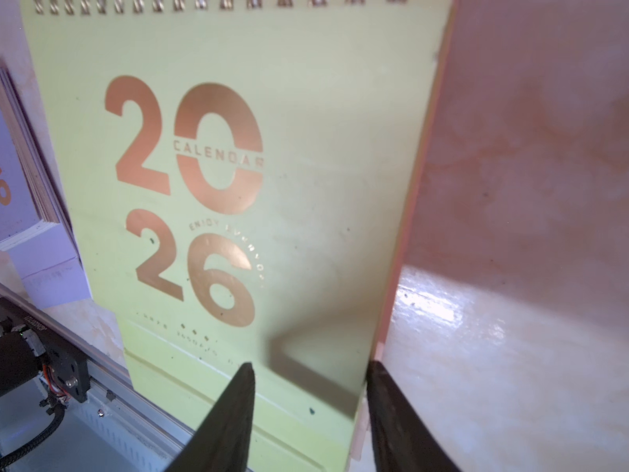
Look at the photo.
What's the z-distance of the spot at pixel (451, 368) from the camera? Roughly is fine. 14 cm
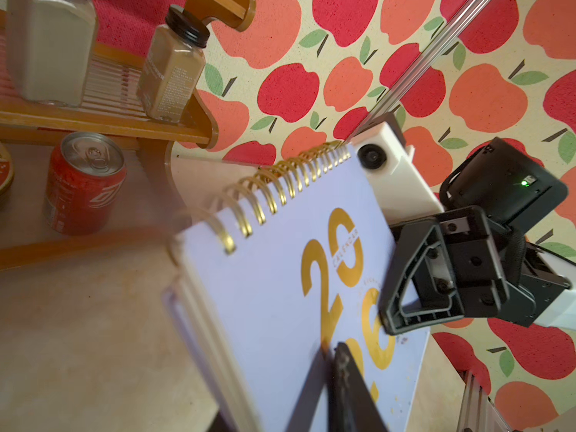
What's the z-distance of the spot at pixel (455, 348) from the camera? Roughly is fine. 76 cm
